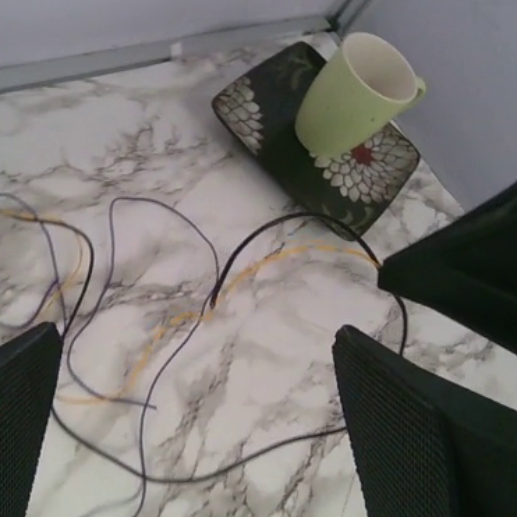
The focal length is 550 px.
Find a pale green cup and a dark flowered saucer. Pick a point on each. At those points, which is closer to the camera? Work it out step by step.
Pale green cup: at (365, 84), depth ≈ 46.8 cm
Dark flowered saucer: at (353, 187), depth ≈ 56.4 cm
Depths: 46.8 < 56.4
Closer: pale green cup
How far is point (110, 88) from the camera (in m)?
0.506
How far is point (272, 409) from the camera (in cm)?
42.7
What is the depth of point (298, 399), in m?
0.440
